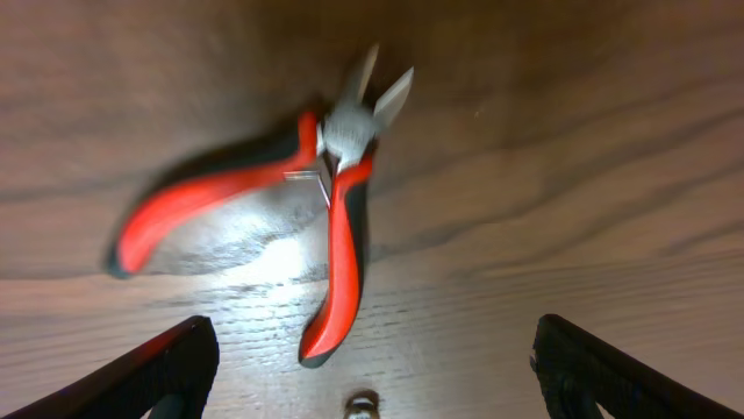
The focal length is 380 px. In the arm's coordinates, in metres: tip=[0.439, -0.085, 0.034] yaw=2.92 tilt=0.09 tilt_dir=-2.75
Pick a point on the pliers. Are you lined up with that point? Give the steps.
Pliers: pixel (340, 139)
Spot straight below the gripper: (360, 268)
Offset right in the image ~ -0.006 m
Offset up in the image ~ 0.045 m
Image right, in the arm's axes = (cos(yaw), sin(yaw)) = (cos(2.92), sin(2.92)) = (-0.976, 0.220)
Image up, in the arm's axes = (-sin(yaw), cos(yaw)) = (-0.220, -0.976)
Move = offset right * image right + offset up * image up = -0.006 * (-0.976, 0.220) + 0.045 * (-0.220, -0.976) = (-0.004, -0.045) m
Goal = tip + move = (0.439, -0.085) + (-0.004, -0.045) = (0.435, -0.130) m
Distance to move = sqrt((-0.004)**2 + (-0.045)**2) = 0.045 m
Lined up (within 0.02 m)? 0.045 >= 0.02, so no
